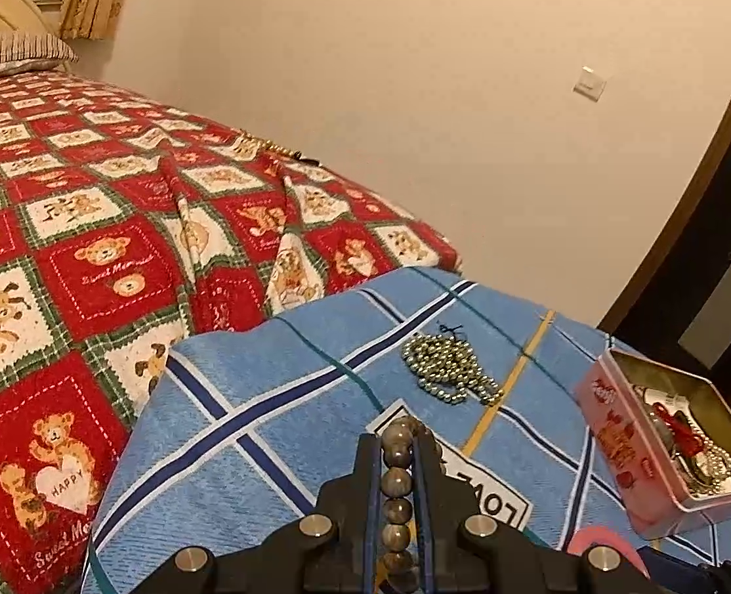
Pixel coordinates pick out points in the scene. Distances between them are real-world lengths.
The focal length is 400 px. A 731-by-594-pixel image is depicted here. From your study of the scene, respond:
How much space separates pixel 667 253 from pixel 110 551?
1.479 m

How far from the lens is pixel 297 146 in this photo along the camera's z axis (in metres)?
1.572

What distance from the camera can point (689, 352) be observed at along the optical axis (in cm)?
235.9

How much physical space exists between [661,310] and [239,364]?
311.3 centimetres

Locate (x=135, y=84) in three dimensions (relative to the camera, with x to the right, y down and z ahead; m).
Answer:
(-1.246, -1.181, 1.708)

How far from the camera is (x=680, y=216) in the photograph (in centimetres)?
100.7

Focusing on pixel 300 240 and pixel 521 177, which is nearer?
pixel 300 240

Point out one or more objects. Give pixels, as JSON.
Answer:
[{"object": "hanging bead bracelet", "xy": [396, 484]}]

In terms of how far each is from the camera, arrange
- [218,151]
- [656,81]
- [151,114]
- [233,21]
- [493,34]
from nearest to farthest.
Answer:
[218,151] → [151,114] → [656,81] → [493,34] → [233,21]

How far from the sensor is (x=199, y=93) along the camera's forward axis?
1702 millimetres

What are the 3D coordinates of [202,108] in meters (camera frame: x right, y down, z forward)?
(-0.803, -0.940, 1.722)

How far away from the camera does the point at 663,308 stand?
7.762 ft

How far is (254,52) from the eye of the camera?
1.500 m

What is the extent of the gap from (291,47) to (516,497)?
5.689 feet

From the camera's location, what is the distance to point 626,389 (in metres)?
0.243

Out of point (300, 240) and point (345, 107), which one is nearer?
point (300, 240)

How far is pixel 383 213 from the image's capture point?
1.623 ft

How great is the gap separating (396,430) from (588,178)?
51.63 inches
